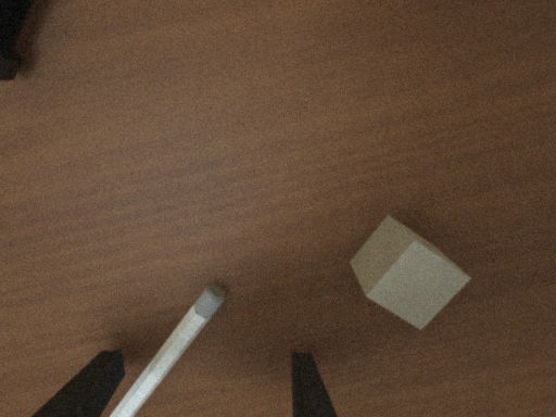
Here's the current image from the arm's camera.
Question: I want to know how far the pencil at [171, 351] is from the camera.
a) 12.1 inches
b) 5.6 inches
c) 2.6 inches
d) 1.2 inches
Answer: b) 5.6 inches

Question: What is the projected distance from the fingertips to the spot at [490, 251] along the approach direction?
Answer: 0.2 inches

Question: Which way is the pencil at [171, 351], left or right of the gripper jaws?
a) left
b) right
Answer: a) left

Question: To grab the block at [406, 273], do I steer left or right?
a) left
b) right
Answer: b) right

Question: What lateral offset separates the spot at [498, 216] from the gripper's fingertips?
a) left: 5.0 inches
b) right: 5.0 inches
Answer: b) right: 5.0 inches

